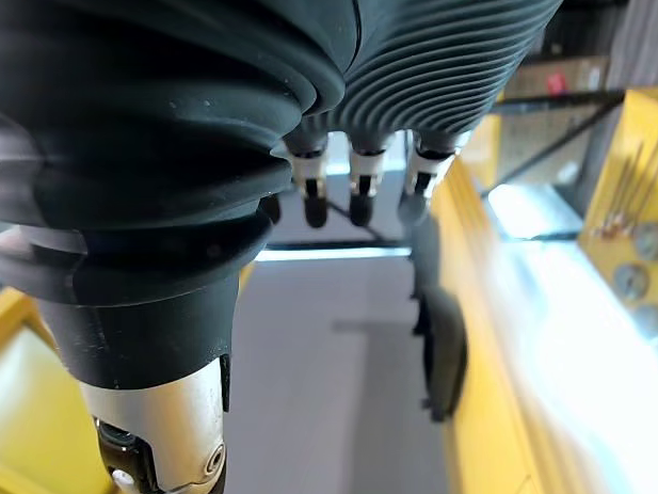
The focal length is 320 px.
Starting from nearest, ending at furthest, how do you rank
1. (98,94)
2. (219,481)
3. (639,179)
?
(98,94) → (219,481) → (639,179)

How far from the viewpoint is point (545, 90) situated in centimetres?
118.7

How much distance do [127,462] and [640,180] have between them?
0.937m

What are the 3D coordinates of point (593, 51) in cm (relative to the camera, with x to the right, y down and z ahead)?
(89.1, -65.8, 111.8)

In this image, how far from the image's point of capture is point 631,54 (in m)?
0.939

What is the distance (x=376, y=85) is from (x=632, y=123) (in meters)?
0.914

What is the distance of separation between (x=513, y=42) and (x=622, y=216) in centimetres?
88.6

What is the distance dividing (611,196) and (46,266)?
3.297ft

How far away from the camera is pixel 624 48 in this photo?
96.9 centimetres

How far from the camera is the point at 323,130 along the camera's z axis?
11.7cm

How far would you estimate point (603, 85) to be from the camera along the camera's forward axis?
1069mm

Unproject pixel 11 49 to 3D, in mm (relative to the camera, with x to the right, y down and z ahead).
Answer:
(-38, -24, 37)

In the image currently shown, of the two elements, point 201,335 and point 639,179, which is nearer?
point 201,335

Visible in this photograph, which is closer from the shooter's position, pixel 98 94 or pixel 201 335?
pixel 98 94

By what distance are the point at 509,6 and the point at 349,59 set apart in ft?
0.113

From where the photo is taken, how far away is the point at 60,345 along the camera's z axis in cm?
5.9

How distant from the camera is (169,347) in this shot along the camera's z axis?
0.062 meters

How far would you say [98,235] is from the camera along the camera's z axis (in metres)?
0.050

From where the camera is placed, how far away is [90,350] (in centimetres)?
5.8

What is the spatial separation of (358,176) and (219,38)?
121 millimetres

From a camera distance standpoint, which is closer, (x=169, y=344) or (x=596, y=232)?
(x=169, y=344)

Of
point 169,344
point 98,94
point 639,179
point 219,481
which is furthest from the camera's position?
point 639,179

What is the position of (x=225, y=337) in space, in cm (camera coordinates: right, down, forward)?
(-2.4, 2.1, 7.3)
